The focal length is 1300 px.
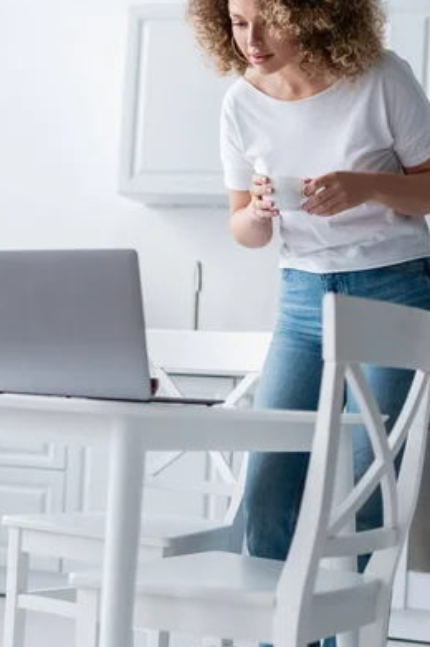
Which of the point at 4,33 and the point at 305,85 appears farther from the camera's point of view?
the point at 4,33

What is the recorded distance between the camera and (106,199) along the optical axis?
15.6 feet

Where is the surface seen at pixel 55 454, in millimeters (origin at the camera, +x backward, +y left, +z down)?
(-4042, 499, 409)

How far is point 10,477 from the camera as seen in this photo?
4091 mm

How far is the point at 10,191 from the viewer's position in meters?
4.86

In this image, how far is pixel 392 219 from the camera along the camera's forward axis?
2232 mm

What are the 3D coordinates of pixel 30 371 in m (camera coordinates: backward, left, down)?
(-1.63, 0.23, 0.06)

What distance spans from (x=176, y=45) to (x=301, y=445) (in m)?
2.80

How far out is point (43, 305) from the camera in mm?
1575

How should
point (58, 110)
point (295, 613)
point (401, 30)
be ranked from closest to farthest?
point (295, 613) → point (401, 30) → point (58, 110)

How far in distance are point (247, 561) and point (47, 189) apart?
3.16 metres

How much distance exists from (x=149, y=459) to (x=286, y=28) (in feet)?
5.84

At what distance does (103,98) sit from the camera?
4783mm

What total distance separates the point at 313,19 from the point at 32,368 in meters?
0.93

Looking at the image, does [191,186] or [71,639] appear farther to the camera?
[191,186]

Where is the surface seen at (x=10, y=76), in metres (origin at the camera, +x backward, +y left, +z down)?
(-4.89, 0.77, -0.93)

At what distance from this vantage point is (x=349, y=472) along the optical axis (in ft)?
6.62

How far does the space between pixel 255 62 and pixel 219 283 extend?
2.36 m

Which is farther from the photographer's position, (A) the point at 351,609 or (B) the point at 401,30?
(B) the point at 401,30

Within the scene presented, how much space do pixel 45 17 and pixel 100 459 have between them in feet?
5.98

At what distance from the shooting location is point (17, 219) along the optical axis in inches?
190

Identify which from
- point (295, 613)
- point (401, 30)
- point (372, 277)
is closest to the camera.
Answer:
point (295, 613)

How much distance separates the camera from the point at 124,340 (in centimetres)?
153
